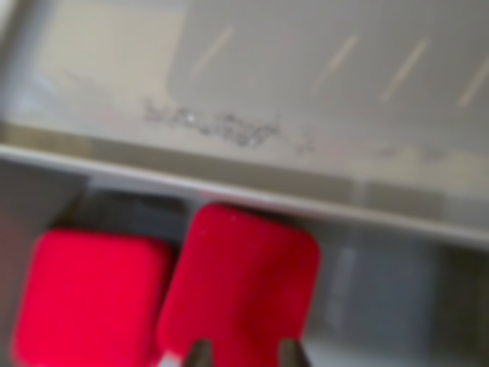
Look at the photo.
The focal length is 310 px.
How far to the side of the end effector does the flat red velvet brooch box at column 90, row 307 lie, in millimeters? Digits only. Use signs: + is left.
60
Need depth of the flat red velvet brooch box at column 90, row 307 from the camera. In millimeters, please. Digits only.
124
